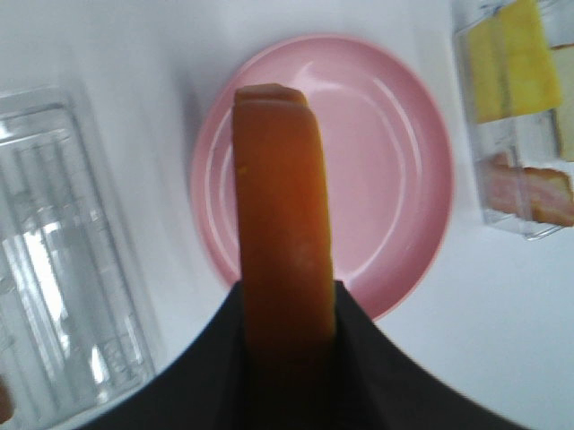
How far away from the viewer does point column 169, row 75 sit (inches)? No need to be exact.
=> 12in.
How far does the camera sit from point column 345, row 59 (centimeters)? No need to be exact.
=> 33cm.
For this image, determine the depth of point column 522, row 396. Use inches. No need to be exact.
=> 17in.
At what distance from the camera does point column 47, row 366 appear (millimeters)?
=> 277mm.
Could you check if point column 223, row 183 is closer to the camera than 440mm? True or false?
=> True.
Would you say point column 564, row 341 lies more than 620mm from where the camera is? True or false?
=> False.
